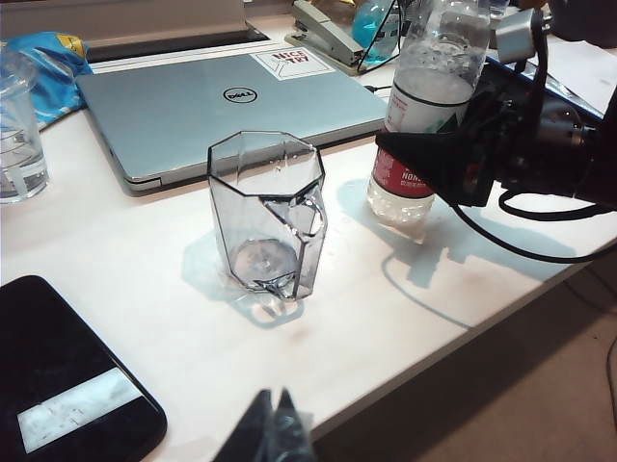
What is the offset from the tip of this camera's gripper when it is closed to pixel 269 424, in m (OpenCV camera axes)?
(-0.001, 0.003, -0.001)

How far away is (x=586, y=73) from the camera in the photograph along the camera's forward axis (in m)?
0.731

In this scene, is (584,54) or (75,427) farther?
(584,54)

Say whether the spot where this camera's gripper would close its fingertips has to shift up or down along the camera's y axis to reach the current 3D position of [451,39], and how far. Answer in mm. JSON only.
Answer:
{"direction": "up", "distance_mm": 172}

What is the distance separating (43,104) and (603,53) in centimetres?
92.0

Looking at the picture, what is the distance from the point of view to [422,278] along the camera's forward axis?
14.49 inches

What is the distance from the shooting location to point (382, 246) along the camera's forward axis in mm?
391

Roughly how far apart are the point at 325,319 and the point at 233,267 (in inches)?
3.10

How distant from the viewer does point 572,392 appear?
111.5 cm

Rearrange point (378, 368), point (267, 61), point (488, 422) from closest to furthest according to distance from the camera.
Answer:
1. point (378, 368)
2. point (267, 61)
3. point (488, 422)

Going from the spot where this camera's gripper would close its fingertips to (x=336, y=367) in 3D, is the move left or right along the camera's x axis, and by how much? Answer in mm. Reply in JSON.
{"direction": "right", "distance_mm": 23}

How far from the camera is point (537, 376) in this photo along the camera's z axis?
3.735 feet

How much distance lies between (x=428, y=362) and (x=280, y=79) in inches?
15.93

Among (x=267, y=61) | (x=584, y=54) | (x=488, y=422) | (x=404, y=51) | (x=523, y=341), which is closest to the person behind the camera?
(x=404, y=51)

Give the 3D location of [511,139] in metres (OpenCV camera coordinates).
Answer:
(0.141, -0.068, 0.318)

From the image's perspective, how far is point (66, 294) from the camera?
0.322m

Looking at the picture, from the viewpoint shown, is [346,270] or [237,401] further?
[346,270]

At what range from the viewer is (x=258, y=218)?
276 millimetres

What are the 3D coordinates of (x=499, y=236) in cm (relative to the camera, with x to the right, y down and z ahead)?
(17.4, 0.4, 41.8)

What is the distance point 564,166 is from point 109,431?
34.1cm

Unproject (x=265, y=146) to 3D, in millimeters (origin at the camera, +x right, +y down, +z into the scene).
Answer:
(-38, -63, 323)

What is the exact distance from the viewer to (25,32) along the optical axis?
0.597 metres

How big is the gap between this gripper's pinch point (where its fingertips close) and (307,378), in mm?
206

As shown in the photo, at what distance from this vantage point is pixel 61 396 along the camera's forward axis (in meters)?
0.257

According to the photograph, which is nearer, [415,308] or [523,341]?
[415,308]

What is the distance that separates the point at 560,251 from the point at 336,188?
0.719 ft

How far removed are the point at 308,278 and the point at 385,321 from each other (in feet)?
0.229
